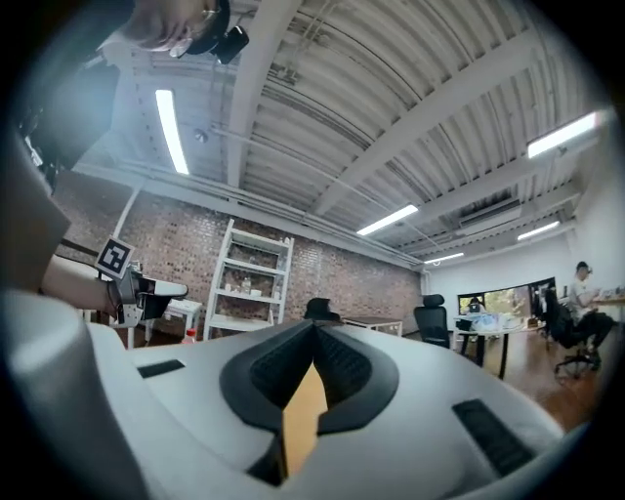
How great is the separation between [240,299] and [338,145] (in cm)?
236.5

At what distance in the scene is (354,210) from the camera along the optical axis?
8.502 feet

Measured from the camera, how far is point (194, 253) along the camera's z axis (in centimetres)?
180.8

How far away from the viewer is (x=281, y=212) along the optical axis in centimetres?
228.5

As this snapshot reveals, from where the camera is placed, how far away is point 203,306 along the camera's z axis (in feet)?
5.537

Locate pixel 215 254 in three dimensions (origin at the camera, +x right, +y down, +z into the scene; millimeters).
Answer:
(-1434, 90, 1948)

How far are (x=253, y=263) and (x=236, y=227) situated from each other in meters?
0.698

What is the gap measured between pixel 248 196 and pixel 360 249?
249.9cm

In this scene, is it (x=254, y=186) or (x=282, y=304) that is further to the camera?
(x=254, y=186)

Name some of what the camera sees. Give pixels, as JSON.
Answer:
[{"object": "bottle", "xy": [188, 336]}]

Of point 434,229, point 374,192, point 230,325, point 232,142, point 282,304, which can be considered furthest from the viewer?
point 434,229

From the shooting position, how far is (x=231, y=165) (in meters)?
1.482

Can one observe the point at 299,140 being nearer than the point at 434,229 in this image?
Yes

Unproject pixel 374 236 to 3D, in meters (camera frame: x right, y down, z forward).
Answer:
(1.384, -0.258, 3.193)

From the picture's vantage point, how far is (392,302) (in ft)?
11.007

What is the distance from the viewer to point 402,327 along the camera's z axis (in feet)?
10.909

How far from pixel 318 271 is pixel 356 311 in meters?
1.167

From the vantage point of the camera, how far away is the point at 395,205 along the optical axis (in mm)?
2283
